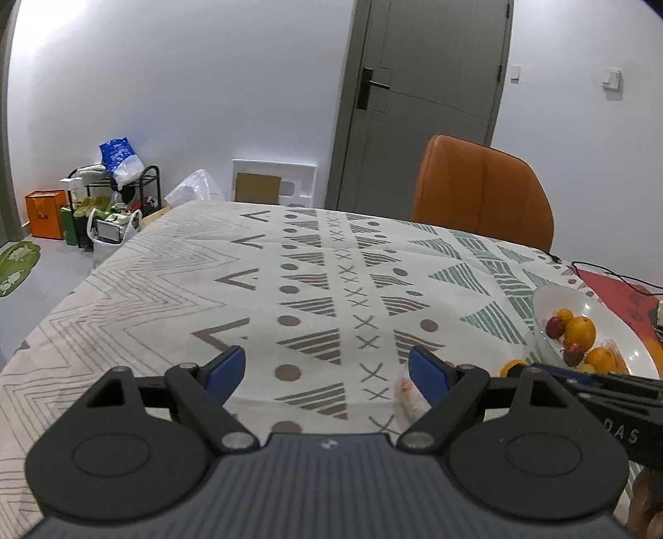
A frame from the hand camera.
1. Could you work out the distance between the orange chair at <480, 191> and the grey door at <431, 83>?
Approximately 100.6 cm
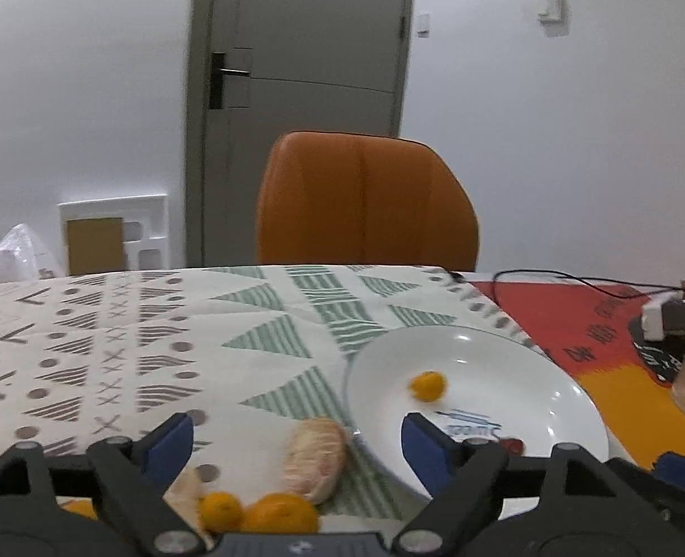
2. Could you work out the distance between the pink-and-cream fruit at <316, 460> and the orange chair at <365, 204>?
Approximately 65.4 cm
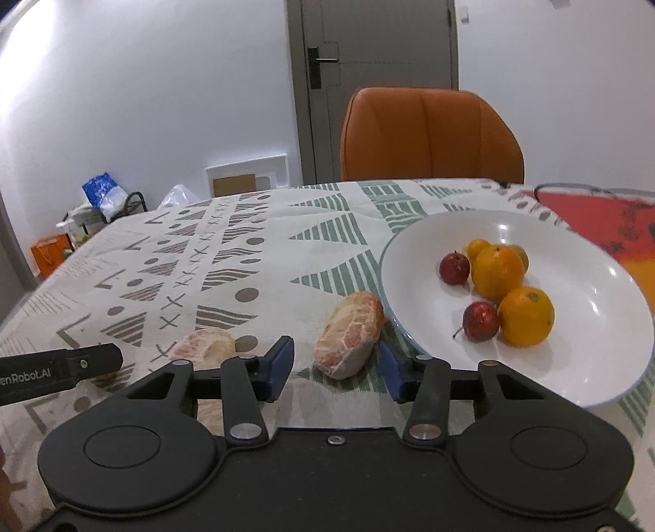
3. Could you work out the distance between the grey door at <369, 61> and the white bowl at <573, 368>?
Approximately 161.5 cm
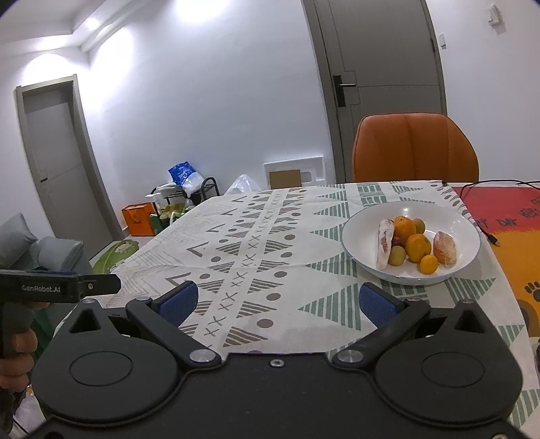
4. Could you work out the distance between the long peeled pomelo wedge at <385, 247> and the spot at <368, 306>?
Approximately 20.6 cm
